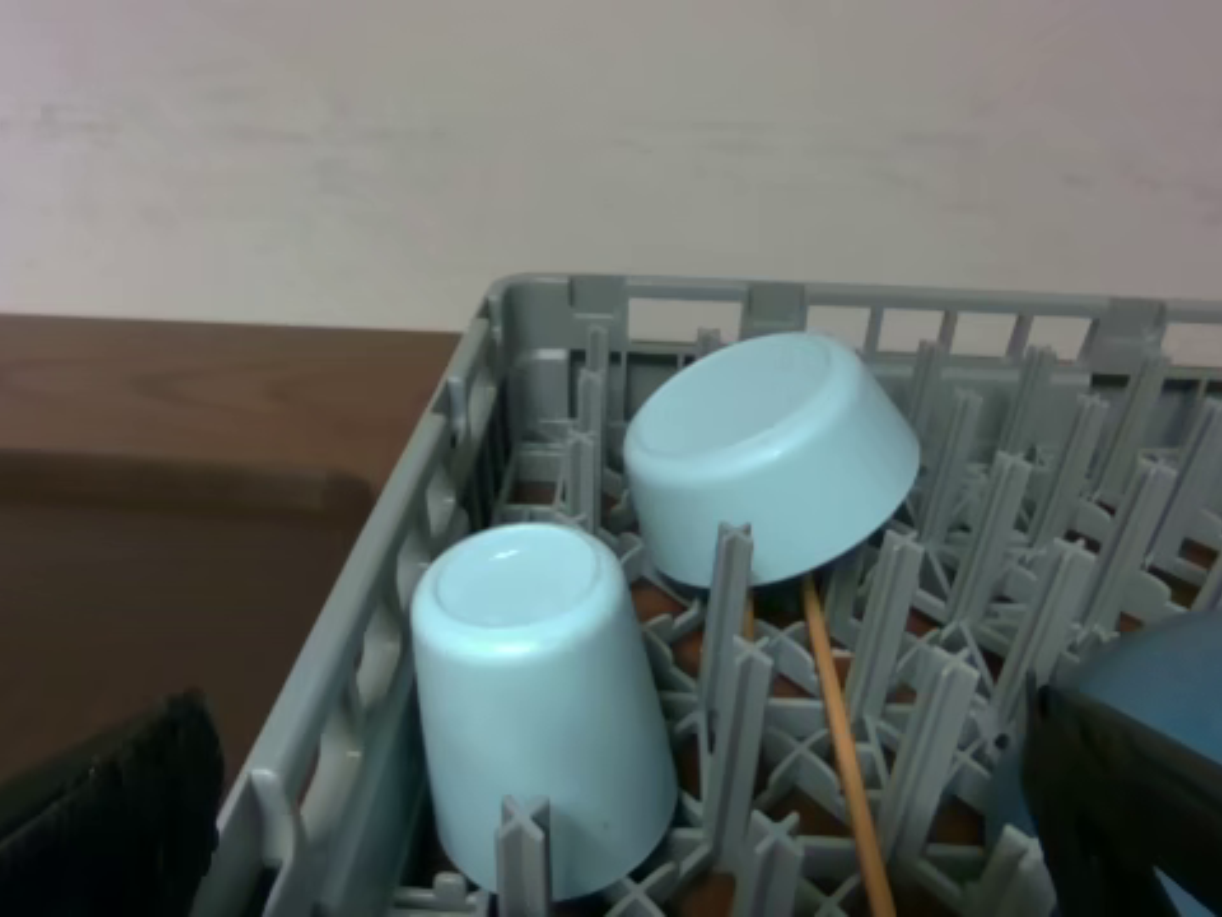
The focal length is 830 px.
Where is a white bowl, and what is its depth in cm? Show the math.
Position in the image: (772, 441)
Edges: (640, 522), (886, 399)
Size in the image = sqrt((886 - 640)**2 + (522 - 399)**2) = 275 px
Actual size ~ 10.1 cm
Distance = focal length * actual size / size in the image = 830 * 10.1 / 275 = 30.5 cm
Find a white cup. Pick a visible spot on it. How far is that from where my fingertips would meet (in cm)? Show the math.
Where the fingertips would meet: at (601, 758), depth ~ 9.5 cm
White cup: at (540, 709), depth ~ 19.9 cm
Ahead = object depth - fingertip depth = 19.9 - 9.5 = 10.4 cm
Right of the fingertips ~ -1.5 cm
Down from the fingertips ~ 2.7 cm
Total distance = sqrt(ahead**2 + right**2 + down**2) = sqrt(10.4**2 + (-1.5)**2 + 2.7**2) = 10.8 cm
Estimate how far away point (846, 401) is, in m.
0.286
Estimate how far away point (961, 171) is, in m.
0.546
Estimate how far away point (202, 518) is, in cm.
40.8
